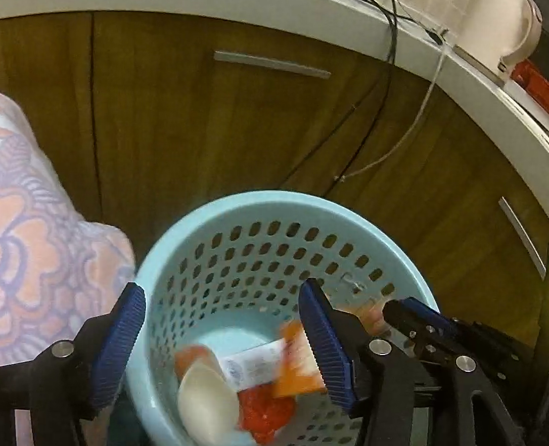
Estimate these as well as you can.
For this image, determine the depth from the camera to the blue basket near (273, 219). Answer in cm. The blue basket near (273, 219) has a depth from the camera of 29.6 cm.
